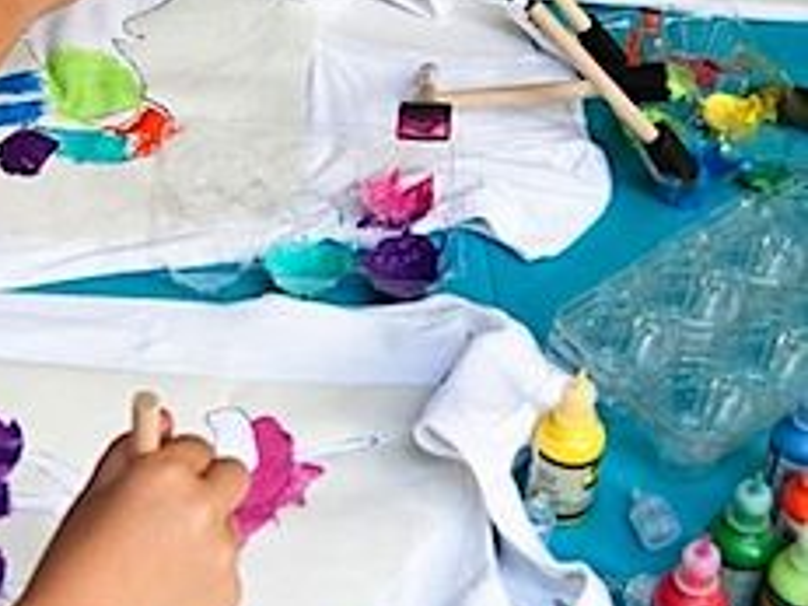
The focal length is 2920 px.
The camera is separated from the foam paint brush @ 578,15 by 1.48 metres.
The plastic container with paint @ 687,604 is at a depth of 1.16 metres.
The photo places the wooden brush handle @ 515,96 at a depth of 1.46 metres.
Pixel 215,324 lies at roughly 1.34 metres from the camera.
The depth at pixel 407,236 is 1.39 metres.
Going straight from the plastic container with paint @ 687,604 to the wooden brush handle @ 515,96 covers 0.37 metres.
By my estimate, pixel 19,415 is 1.29 metres from the camera.
